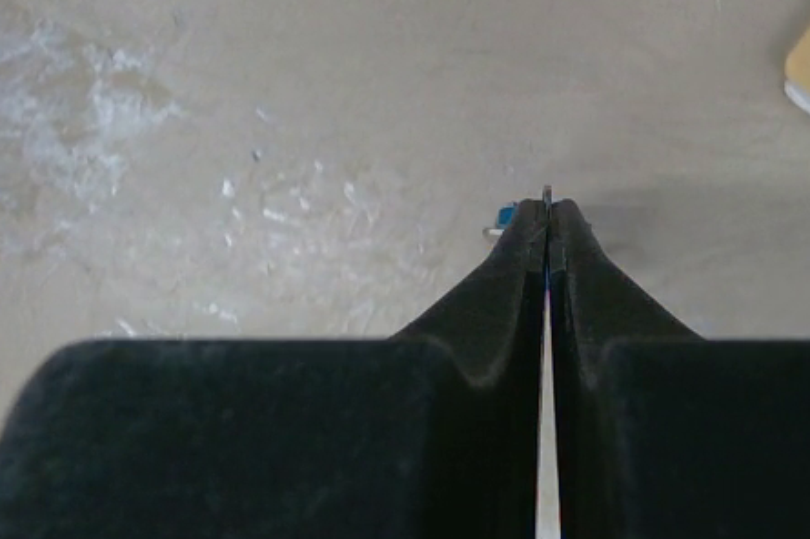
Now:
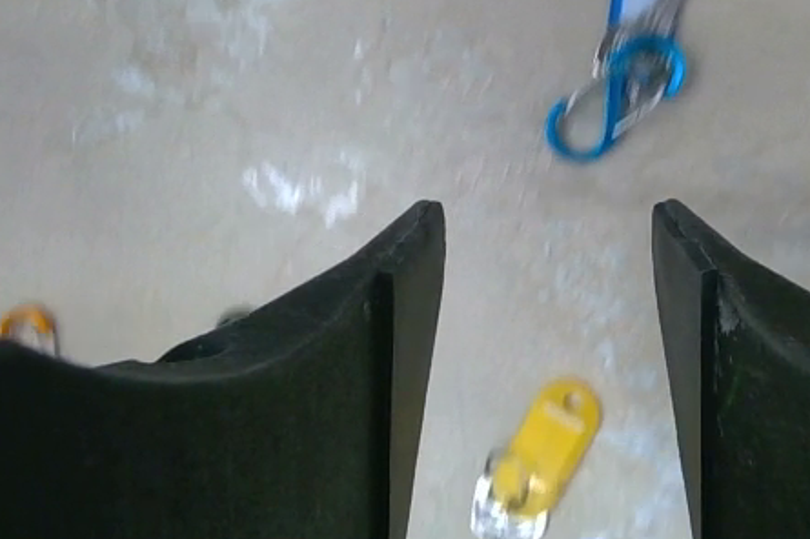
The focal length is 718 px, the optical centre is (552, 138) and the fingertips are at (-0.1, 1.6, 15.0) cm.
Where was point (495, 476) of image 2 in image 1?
out of view
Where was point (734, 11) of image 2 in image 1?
[634, 134]
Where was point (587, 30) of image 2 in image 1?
[480, 158]
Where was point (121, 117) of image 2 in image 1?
out of view
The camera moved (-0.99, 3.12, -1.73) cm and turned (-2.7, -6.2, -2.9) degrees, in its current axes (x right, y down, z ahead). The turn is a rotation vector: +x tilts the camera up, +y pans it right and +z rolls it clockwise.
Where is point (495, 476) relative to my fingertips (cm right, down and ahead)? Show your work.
Same point in image 1: out of view, so can't triangulate
Estimated depth ≈ 23.8 cm
Right of the camera = (x - centre x) · depth / focal length = (495 - 552) · 23.8 / 718 = -1.9 cm
Down from the camera = (y - centre y) · depth / focal length = (476 - 138) · 23.8 / 718 = 11.2 cm
Offset = (right, down, depth) - fingertips = (-1.9, 11.2, 23.8) - (-0.1, 1.6, 15.0) = (-1.8, 9.6, 8.8) cm
Would closing now pinch that exact spot? no
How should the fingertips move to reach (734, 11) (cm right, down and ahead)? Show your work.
Same point in image 1: (634, 134)
Lens distortion: small
Without the rotation = (634, 134) rotated by (2.7, 6.2, 2.9) degrees = (715, 106)
Shift in y = 106 - 11 = 95 px
Pixels from centre = 106 - 138 = -32 px
Depth = (focal length · move down - pixels from centre · move ahead) / shift = (718 · 3.12 - (-32) · (-1.73)) / 95 = (2240.16 - 55.36) / 95 = 2184.8 / 95 = 23.0 cm
Right of the camera = (x - centre x) · depth / focal length = (734 - 552) · 23.0 / 718 = 5.8 cm
Down from the camera = (y - centre y) · depth / focal length = (11 - 138) · 23.0 / 718 = -4.1 cm
Offset = (right, down, depth) - fingertips = (5.8, -4.1, 23.0) - (-0.1, 1.6, 15.0) = (5.9, -5.7, 8.0) cm
Would closing now pinch that exact spot? no
